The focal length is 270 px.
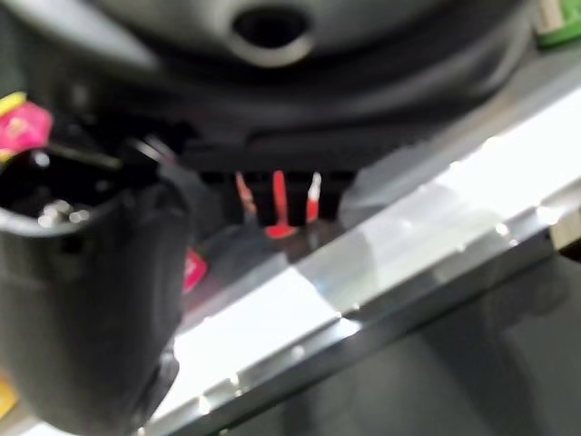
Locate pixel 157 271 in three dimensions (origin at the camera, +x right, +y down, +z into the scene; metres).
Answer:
(-0.032, 0.011, 0.066)

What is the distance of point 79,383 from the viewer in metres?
0.063

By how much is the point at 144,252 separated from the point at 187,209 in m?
0.016

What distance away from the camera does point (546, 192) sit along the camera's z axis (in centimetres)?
13.0

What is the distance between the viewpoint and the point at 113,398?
69 mm

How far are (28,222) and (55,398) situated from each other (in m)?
0.044

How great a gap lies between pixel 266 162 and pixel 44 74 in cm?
4.2

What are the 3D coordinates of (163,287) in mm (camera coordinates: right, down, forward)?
(-32, 15, 70)

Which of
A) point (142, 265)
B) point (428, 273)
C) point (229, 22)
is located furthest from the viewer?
point (428, 273)

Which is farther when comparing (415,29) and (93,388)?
(93,388)

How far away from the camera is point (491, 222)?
0.135 metres

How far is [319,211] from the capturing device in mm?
134

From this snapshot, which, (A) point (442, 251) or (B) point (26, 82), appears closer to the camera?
(B) point (26, 82)

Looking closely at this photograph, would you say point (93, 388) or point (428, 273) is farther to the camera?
point (428, 273)

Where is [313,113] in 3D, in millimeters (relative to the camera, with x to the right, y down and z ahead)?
(4, -21, 51)

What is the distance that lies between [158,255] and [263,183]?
0.051 metres

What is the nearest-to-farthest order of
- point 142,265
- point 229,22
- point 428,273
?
1. point 229,22
2. point 142,265
3. point 428,273

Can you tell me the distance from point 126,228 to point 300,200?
0.070m

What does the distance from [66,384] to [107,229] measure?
0.131ft

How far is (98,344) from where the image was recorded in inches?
2.40

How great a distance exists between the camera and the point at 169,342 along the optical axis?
8.2 cm

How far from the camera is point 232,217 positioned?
0.118 metres

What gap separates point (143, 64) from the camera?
4.4 cm
